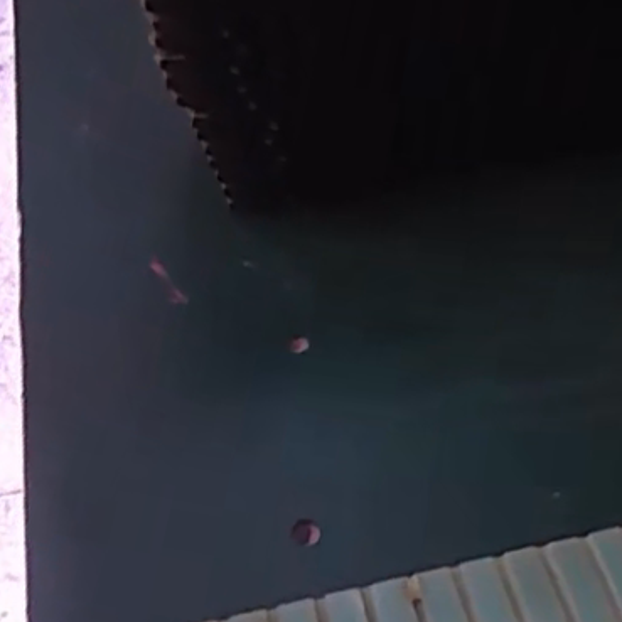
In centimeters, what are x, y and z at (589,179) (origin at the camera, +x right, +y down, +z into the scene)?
(10.9, -5.2, 38.2)

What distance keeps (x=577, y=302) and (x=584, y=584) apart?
0.11 meters

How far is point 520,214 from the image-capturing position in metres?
0.37

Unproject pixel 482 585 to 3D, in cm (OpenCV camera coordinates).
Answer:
(4.4, 7.1, 25.6)

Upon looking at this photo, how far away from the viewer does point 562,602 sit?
0.25 m

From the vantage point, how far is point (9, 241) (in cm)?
146.0

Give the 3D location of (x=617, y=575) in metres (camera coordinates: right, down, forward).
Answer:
(0.080, 0.069, 0.257)

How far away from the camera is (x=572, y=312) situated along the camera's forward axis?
33.7 cm

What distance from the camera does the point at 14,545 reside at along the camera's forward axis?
1135 mm

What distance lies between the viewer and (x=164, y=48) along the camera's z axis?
32.1cm

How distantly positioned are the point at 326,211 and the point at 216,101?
56 mm

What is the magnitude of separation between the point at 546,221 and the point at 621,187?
3.8cm

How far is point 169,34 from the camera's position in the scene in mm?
315

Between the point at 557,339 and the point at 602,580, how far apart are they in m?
0.09

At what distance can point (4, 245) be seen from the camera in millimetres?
1462

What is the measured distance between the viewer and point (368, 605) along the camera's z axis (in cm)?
25.4
